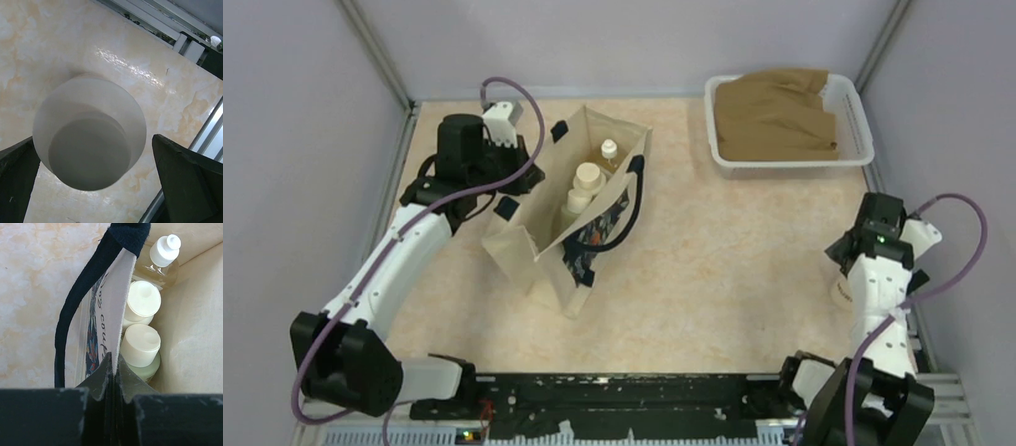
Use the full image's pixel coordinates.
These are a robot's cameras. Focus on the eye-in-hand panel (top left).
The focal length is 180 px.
Estimate depth: the pale translucent cup near <89, 116>.
Answer:
around 0.080 meters
